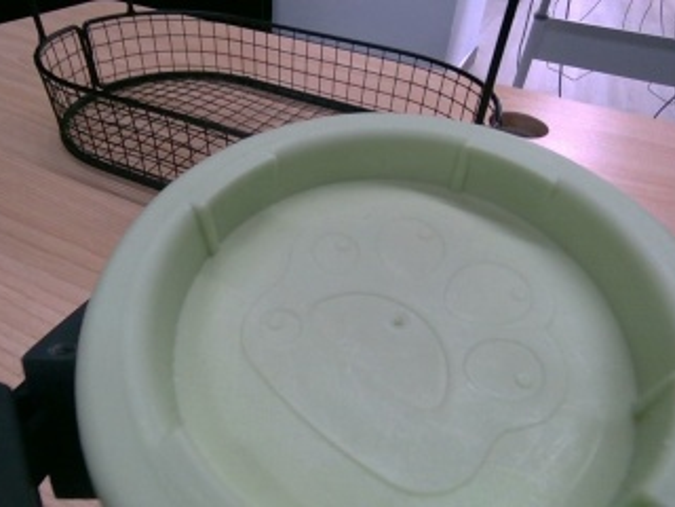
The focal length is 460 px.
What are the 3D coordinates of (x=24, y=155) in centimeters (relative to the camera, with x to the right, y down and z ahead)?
(-21.0, -6.6, 30.3)

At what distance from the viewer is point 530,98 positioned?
0.44 meters

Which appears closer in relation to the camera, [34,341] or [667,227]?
[34,341]

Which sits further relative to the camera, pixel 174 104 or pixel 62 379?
pixel 174 104

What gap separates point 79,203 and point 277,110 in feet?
0.57

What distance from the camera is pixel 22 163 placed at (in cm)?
29.5

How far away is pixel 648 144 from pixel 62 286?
0.44 meters

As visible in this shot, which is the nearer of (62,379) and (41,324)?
(62,379)

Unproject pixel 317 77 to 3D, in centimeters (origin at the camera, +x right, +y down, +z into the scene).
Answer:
(-1.9, -16.8, 43.6)

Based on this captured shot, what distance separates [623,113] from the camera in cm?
42.7

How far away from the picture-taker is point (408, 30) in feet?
5.54

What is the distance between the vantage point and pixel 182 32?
506 mm

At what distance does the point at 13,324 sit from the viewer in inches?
7.92

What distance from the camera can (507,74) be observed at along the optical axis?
214.5cm

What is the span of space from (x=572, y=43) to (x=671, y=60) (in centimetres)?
29.0

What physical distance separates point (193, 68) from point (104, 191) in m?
0.21

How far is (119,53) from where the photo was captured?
0.45m

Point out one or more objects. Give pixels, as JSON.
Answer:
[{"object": "low wire tray", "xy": [205, 104]}, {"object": "pale green round dish", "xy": [416, 326]}]
